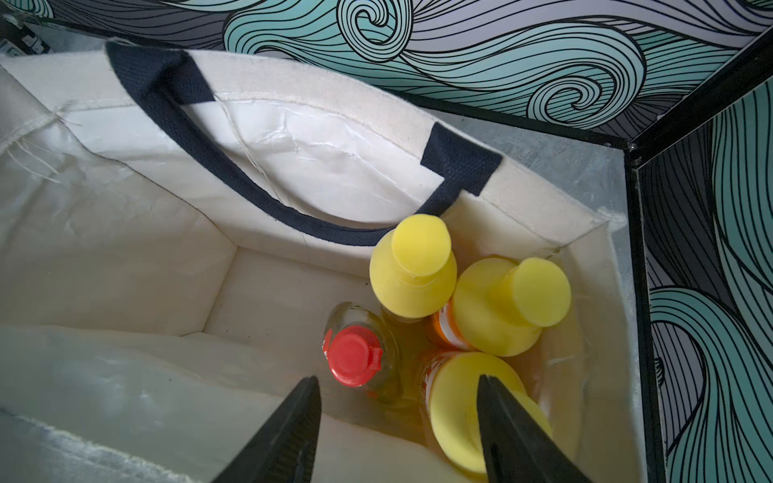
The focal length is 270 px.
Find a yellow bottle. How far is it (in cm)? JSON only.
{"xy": [511, 299], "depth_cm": 11.8}
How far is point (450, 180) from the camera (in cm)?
14.3
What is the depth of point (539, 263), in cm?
11.9
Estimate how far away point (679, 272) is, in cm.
38.1
